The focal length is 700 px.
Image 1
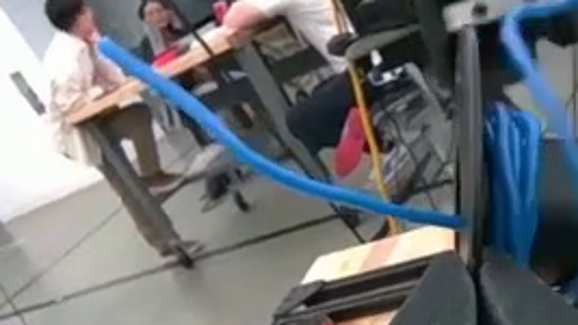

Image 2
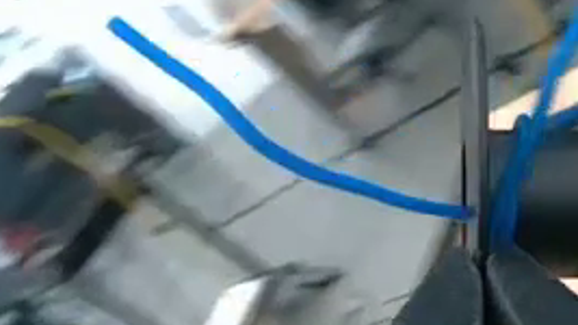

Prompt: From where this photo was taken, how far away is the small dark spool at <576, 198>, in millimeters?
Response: 135 millimetres

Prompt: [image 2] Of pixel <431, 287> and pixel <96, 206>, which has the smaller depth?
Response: pixel <431, 287>

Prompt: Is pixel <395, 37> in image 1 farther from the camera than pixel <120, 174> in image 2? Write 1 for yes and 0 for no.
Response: 0

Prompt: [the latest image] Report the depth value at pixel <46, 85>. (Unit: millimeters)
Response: 2761 millimetres

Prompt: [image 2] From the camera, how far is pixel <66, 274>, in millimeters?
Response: 2748 millimetres

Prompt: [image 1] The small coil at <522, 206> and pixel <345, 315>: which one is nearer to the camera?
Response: the small coil at <522, 206>

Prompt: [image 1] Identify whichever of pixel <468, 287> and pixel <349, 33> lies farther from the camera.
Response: pixel <349, 33>

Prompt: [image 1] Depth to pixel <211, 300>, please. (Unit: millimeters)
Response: 3247 millimetres

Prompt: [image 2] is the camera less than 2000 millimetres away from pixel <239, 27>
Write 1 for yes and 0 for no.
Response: 0

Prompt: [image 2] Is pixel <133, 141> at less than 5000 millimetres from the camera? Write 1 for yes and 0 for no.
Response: 1

